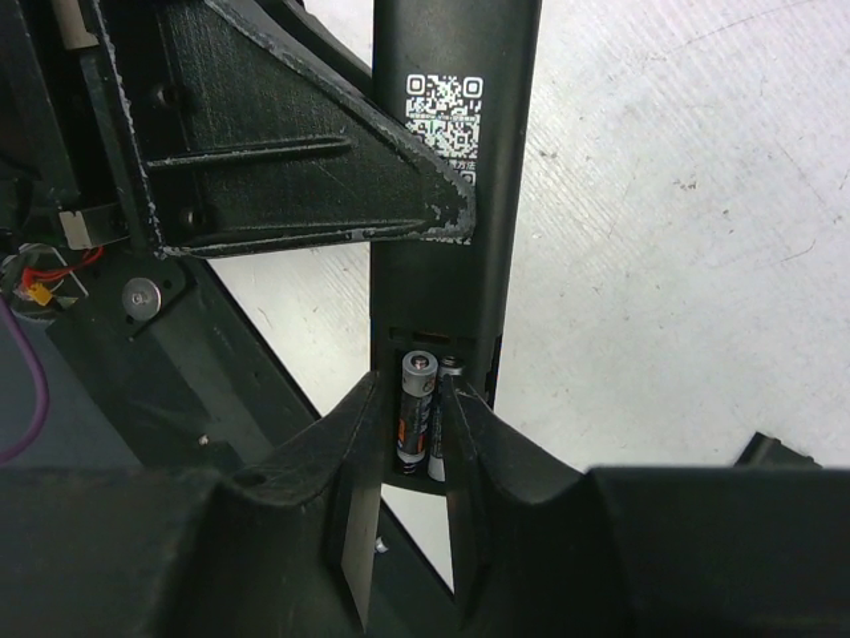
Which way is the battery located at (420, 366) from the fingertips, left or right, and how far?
Right by 2 millimetres
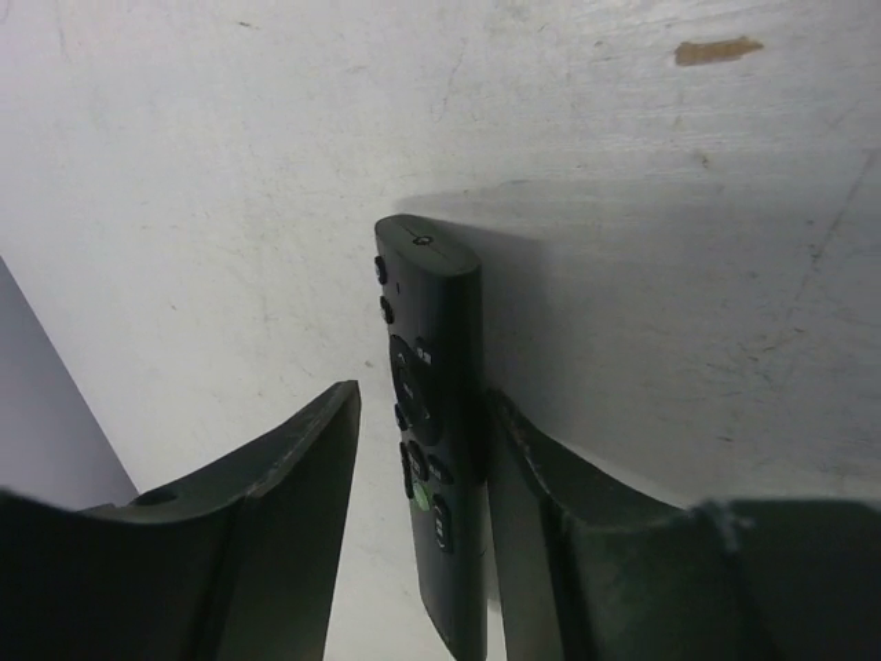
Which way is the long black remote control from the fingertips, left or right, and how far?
Right by 3 millimetres
